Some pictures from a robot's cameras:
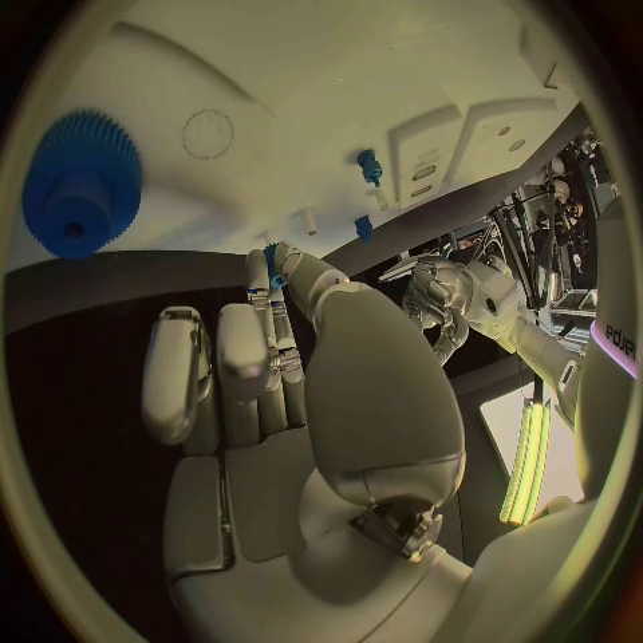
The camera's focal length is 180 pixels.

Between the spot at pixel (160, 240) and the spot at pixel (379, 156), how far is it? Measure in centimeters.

16.8

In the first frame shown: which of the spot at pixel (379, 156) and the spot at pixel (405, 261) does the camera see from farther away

spot at pixel (405, 261)

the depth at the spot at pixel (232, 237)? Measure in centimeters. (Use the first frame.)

14.4

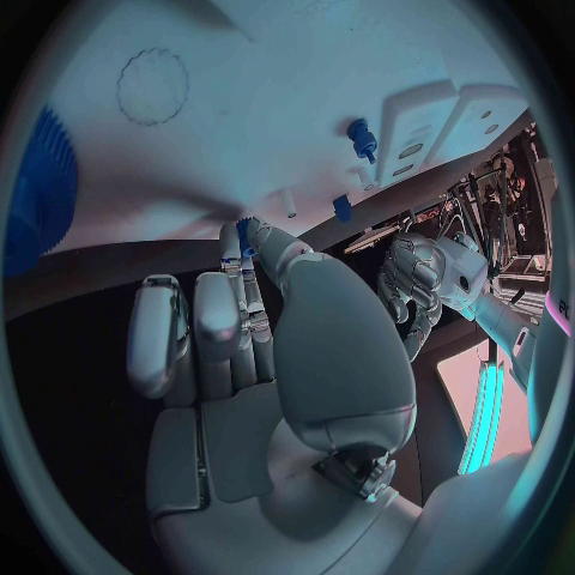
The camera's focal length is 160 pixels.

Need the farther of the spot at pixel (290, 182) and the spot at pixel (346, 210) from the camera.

spot at pixel (346, 210)

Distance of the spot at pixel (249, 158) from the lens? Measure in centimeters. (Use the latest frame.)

7.6

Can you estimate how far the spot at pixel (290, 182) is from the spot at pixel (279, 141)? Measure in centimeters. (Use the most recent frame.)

4.3

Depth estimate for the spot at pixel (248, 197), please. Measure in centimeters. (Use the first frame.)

10.7

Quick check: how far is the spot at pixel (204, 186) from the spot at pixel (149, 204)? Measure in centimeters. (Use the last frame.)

3.3

